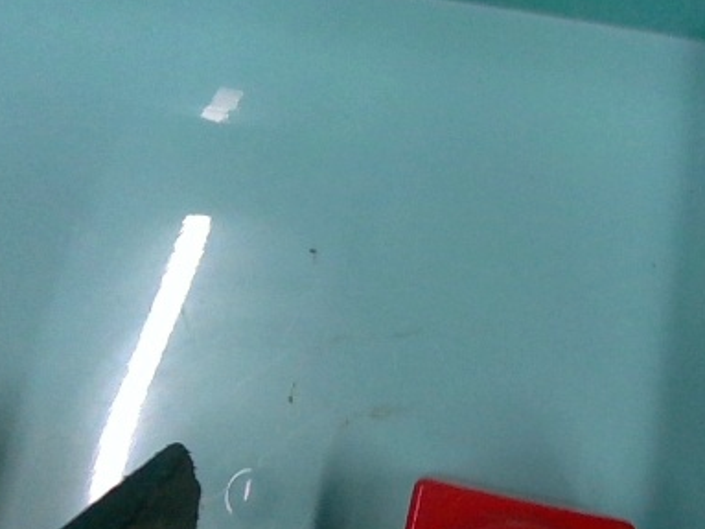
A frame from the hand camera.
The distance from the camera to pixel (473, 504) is 3.7 in.
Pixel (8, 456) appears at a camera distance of 5.5 in.
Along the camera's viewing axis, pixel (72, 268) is 5.9 in out.
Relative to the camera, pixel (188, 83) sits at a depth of 6.2 in.
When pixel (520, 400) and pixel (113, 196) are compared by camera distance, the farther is pixel (113, 196).
